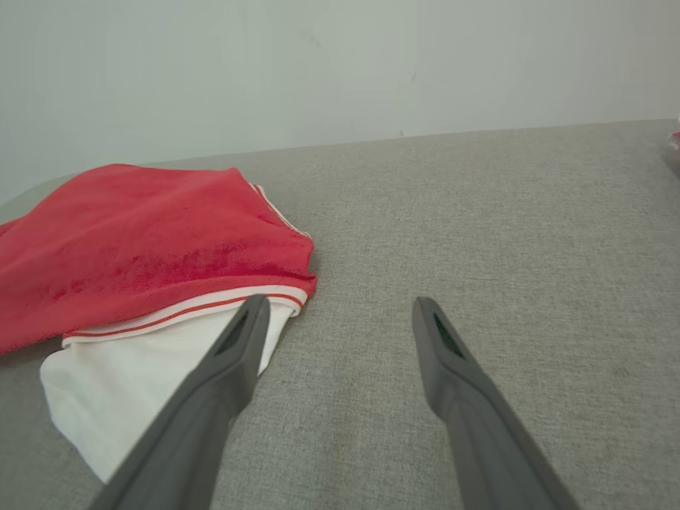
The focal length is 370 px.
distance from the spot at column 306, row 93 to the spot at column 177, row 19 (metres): 0.252
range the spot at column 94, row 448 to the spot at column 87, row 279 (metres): 0.110
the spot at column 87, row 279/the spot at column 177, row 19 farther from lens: spot at column 177, row 19
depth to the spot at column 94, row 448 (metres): 0.188
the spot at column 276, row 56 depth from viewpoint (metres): 0.630
